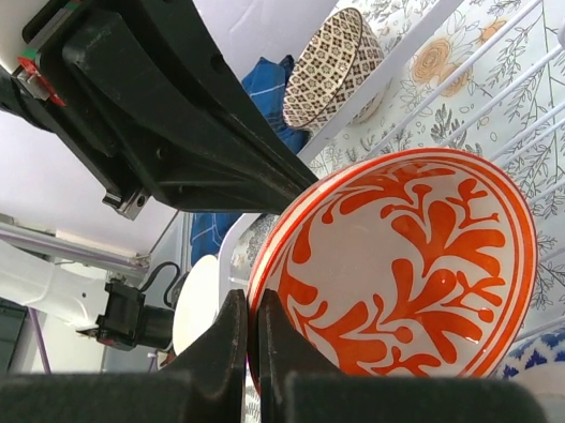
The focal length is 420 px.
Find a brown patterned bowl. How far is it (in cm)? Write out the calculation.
Pixel: (343, 51)
Edge pixels: (284, 119), (368, 24)
Apparent size = √((368 - 284)² + (119 - 24)²) = 127 px
True size ≈ 11.6 cm
Distance = focal length × true size / apparent size = 420 × 11.6 / 127 = 38.4 cm
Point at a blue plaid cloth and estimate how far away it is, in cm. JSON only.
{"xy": [265, 84], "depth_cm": 56.2}
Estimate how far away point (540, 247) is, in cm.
23.0
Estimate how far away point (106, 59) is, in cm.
13.6
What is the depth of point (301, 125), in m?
0.390
